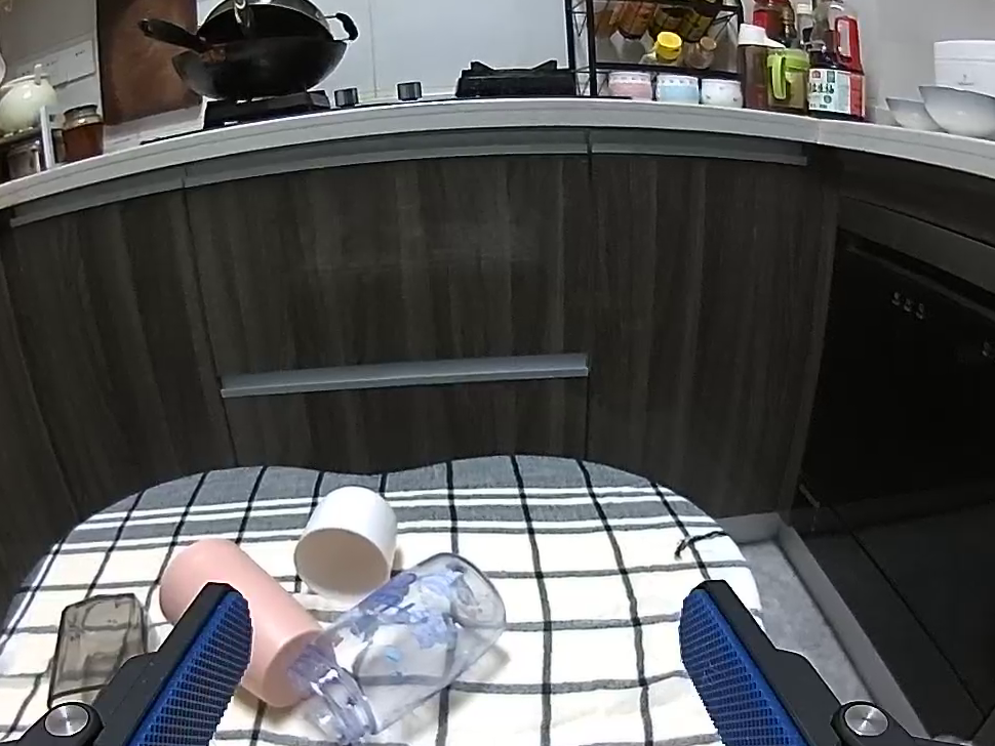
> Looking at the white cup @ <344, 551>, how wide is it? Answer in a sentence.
A grasp on the white cup @ <344, 551> requires a jaw opening of about 6.3 cm.
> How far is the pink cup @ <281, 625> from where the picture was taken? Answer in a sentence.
From the viewpoint of this photo, the pink cup @ <281, 625> is 34.1 cm away.
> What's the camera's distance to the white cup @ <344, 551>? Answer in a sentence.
In camera coordinates, the white cup @ <344, 551> has a depth of 41.8 cm.
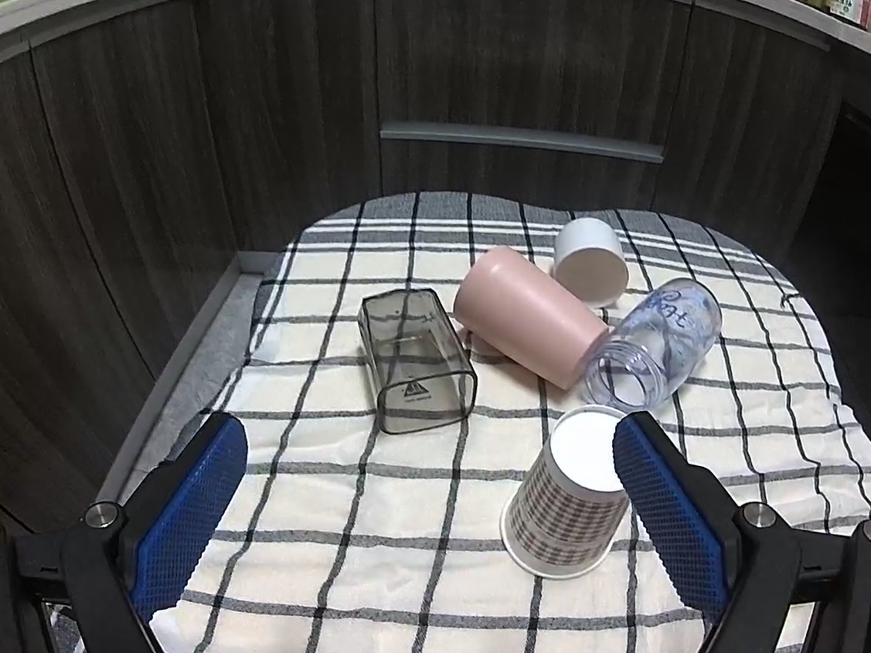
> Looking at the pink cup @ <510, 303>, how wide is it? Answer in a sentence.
A grasp on the pink cup @ <510, 303> requires a jaw opening of about 6.7 cm.
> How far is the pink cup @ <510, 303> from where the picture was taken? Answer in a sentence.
From the viewpoint of this photo, the pink cup @ <510, 303> is 34.3 cm away.
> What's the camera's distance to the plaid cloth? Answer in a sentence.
In camera coordinates, the plaid cloth has a depth of 21.5 cm.
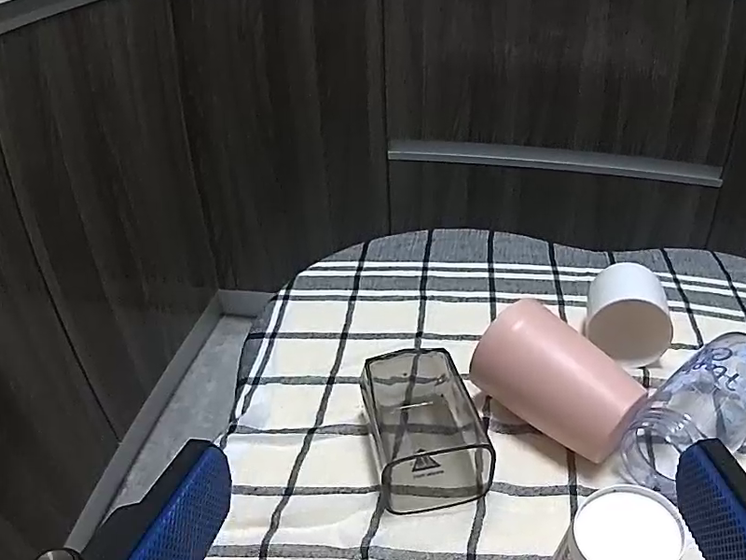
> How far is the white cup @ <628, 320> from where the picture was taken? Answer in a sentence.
From the viewpoint of this photo, the white cup @ <628, 320> is 41.7 cm away.
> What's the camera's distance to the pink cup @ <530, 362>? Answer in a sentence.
In camera coordinates, the pink cup @ <530, 362> has a depth of 36.3 cm.
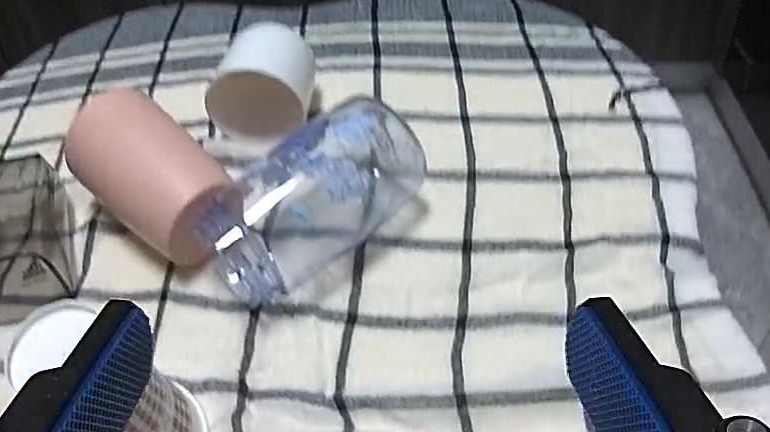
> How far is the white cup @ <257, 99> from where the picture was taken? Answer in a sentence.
From the viewpoint of this photo, the white cup @ <257, 99> is 39.5 cm away.
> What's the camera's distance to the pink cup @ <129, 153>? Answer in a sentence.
In camera coordinates, the pink cup @ <129, 153> has a depth of 34.1 cm.
